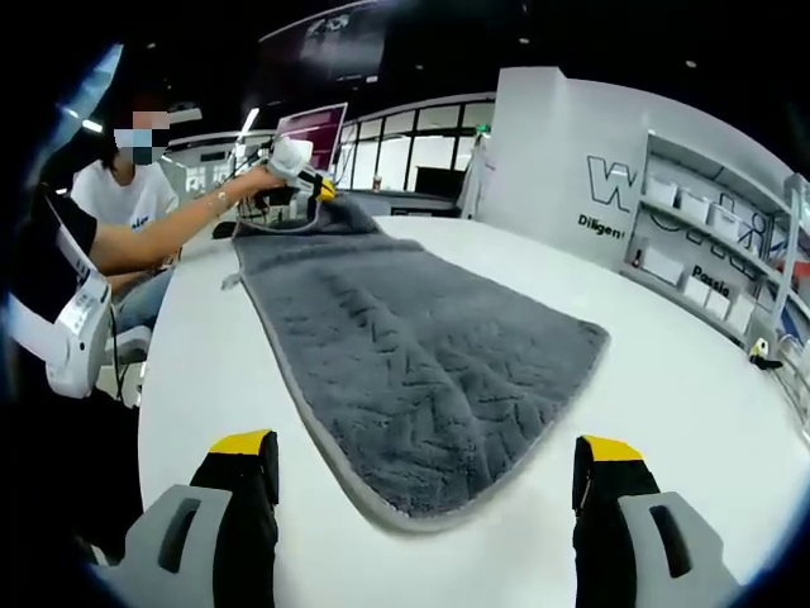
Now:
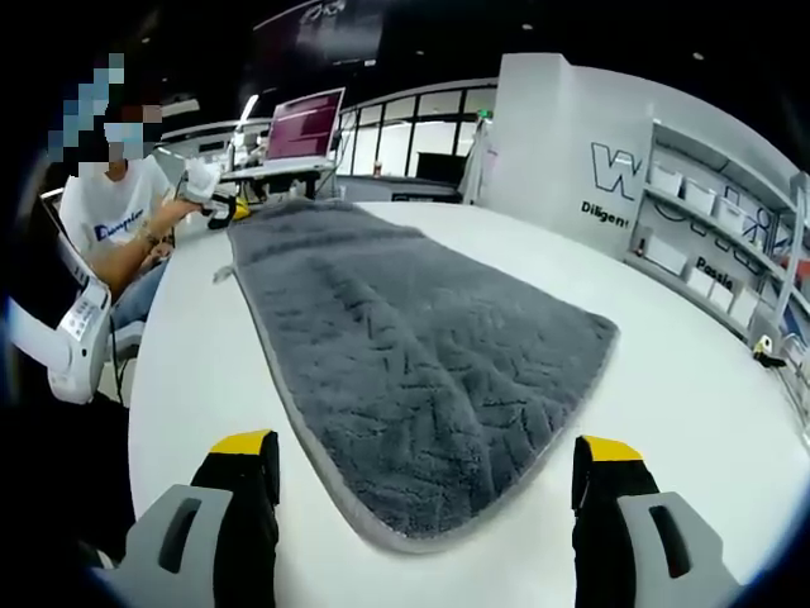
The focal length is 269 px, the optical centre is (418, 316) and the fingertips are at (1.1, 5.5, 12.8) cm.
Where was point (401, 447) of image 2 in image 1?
[403, 437]
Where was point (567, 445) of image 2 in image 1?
[558, 438]
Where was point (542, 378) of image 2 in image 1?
[534, 378]
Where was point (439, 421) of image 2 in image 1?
[438, 414]
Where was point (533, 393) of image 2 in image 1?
[525, 391]
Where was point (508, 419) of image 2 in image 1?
[501, 414]
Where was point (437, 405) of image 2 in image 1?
[436, 400]
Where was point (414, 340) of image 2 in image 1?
[415, 343]
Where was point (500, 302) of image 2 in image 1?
[495, 311]
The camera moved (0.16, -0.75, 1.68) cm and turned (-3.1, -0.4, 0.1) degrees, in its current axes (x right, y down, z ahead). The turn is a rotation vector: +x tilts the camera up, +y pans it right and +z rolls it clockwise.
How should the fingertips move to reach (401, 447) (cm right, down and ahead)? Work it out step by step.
In image 1: (403, 437)
Lens distortion: too large to triangulate
Depth by eye: about 12.3 cm
Right of the camera: about -0.9 cm
Down from the camera: about 6.5 cm
Offset = (right, down, depth) - fingertips = (-0.9, 6.5, 12.3) - (1.1, 5.5, 12.8) = (-2.0, 1.0, -0.5) cm
If I closed now, would that point be between the fingertips? yes
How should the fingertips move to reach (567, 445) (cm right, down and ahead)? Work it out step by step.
In image 1: (558, 438)
Lens distortion: too large to triangulate
Depth by eye: about 13.7 cm
Right of the camera: about 9.5 cm
Down from the camera: about 8.1 cm
Offset = (right, down, depth) - fingertips = (9.5, 8.1, 13.7) - (1.1, 5.5, 12.8) = (8.4, 2.6, 0.9) cm
If I closed now, would that point be between the fingertips? no
